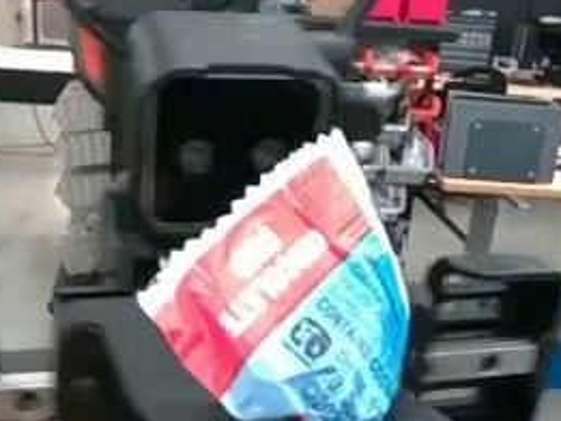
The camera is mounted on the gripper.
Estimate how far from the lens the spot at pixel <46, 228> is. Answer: 3.46 m.
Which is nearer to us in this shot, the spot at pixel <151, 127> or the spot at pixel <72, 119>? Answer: The spot at pixel <151, 127>.
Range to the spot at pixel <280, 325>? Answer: 0.08 m.
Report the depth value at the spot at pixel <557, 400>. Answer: 2.45 m.
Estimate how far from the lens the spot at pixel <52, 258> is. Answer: 3.12 m.
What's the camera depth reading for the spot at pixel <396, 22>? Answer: 2.10 m.
